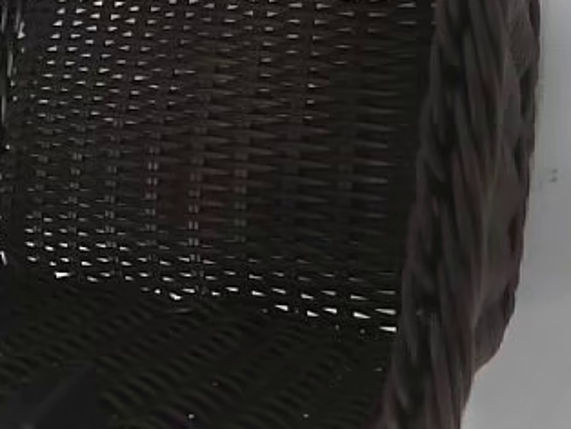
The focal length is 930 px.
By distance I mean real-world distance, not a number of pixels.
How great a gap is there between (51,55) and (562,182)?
232mm

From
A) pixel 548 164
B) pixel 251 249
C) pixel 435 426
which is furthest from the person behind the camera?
pixel 251 249

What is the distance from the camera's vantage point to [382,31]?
0.319 meters

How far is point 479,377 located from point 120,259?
0.154m

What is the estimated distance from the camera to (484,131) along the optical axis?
0.175 metres

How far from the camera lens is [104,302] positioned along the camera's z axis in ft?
1.169

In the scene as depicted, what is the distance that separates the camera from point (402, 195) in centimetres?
30.9

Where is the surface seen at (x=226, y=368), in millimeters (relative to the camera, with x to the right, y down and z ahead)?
(-18, 47, 294)

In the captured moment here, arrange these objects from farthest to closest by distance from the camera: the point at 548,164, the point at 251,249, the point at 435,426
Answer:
the point at 251,249 → the point at 548,164 → the point at 435,426

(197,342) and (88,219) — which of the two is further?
(88,219)

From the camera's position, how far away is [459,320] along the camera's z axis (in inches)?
7.06

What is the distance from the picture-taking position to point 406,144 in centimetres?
31.1

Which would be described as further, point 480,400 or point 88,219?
point 88,219

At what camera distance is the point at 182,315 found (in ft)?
1.108

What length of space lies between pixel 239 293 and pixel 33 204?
4.40 inches

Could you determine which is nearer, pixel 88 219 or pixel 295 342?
pixel 295 342

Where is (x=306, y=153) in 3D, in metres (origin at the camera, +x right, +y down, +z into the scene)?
(0.007, -0.022, 0.333)

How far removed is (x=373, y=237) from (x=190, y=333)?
70 mm

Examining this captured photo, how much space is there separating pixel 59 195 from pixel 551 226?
210 millimetres

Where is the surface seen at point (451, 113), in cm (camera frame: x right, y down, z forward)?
(3.2, -1.9, 17.6)

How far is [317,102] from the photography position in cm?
33.2

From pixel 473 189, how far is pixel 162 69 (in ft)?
0.735

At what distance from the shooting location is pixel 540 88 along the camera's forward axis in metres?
0.284
